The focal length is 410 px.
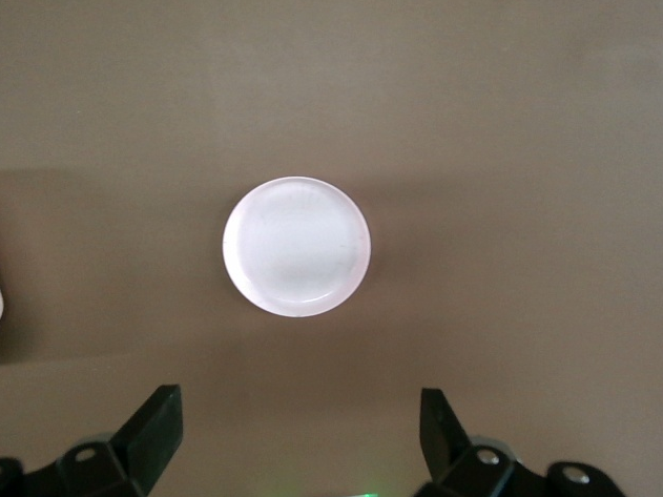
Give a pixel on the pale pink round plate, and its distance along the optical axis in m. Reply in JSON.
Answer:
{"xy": [296, 246], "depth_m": 0.529}

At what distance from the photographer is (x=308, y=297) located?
547mm

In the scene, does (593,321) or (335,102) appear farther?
(593,321)

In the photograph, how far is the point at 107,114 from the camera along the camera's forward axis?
47.6 centimetres

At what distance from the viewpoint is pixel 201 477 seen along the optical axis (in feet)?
2.068

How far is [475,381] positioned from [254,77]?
1.696 ft

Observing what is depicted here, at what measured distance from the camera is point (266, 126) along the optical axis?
48.8 cm

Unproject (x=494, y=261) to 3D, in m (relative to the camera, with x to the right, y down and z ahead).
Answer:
(0.221, 0.017, 0.549)

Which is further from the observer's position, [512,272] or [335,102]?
[512,272]

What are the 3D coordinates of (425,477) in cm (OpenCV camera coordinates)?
(15.0, 36.8, 64.7)

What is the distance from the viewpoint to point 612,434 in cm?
64.1

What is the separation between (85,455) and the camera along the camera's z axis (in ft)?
0.344

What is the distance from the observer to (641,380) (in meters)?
0.613

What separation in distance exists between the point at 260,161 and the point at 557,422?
598mm

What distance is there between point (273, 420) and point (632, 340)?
0.544 metres

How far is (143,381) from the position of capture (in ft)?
1.898

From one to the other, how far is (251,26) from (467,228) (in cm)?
35.8

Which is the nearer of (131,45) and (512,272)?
(131,45)
